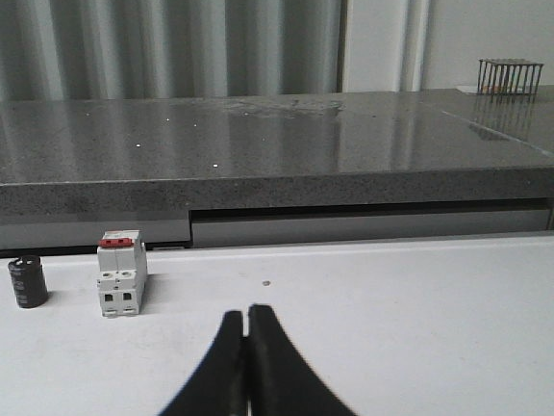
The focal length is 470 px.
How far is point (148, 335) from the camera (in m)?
0.433
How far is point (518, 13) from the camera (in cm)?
106.7
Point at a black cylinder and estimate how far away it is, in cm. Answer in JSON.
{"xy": [27, 278], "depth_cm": 46.6}
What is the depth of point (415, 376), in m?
0.379
